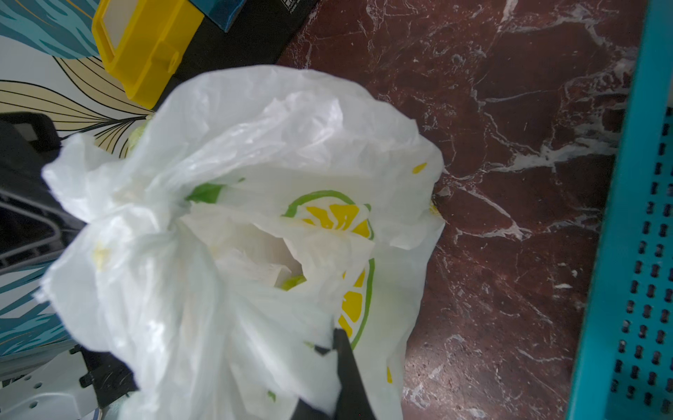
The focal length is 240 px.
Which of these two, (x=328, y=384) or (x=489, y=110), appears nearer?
(x=328, y=384)

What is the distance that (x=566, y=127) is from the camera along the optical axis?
22.3 cm

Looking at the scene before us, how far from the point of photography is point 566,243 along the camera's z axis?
21.4cm

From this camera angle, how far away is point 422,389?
0.255 metres

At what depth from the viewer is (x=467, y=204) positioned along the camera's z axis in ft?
0.834

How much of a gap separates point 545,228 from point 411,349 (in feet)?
0.579

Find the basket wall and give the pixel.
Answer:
(626, 218)

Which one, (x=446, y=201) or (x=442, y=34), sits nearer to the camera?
(x=446, y=201)

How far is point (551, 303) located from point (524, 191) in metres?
0.098

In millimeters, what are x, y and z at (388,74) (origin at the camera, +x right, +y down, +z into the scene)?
(77, -163, 312)

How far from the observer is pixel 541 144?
0.230 metres

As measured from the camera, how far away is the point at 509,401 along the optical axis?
221 millimetres

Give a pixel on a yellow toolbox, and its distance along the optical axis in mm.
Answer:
[145, 46], 291 mm

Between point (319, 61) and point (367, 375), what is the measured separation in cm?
38.3

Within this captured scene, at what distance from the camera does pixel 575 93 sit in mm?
222

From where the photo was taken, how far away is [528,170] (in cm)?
23.3

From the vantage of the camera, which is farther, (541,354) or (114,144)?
(114,144)

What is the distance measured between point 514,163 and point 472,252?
3.71 inches

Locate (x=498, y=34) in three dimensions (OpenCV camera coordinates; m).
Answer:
(0.183, -0.176, 0.257)
